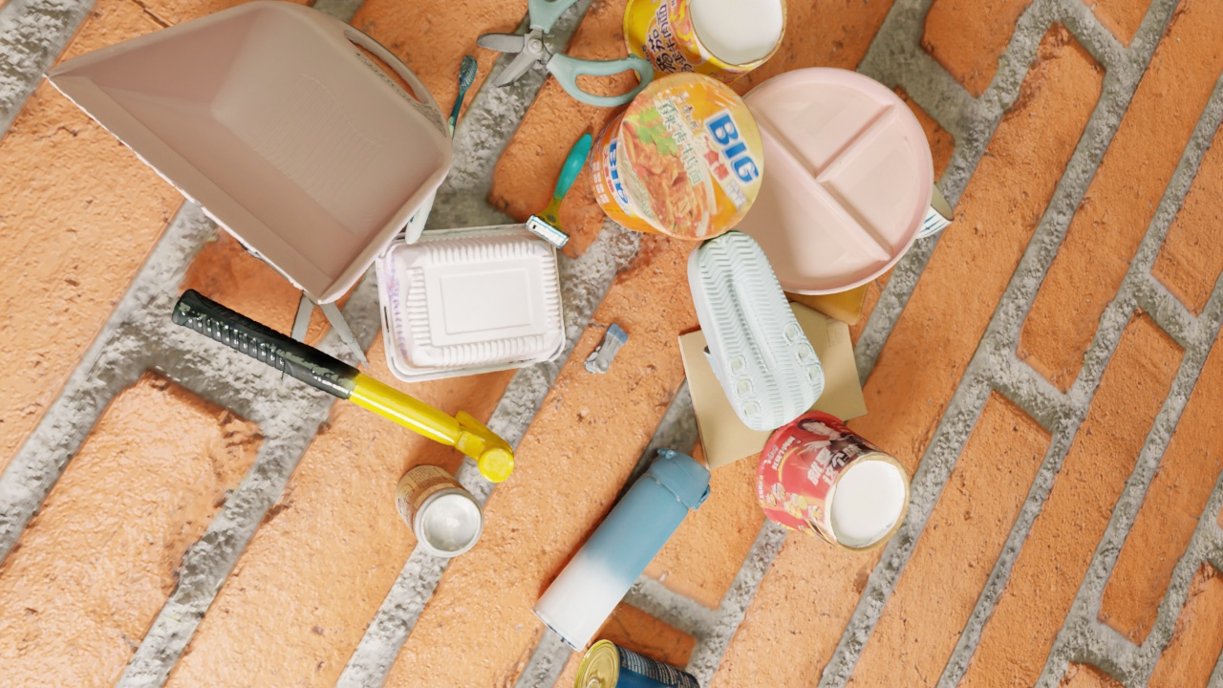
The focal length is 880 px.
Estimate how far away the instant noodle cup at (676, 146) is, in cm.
83.8
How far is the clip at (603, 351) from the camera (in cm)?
87.7
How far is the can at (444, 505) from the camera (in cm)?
77.0
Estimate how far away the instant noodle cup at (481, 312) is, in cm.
80.4
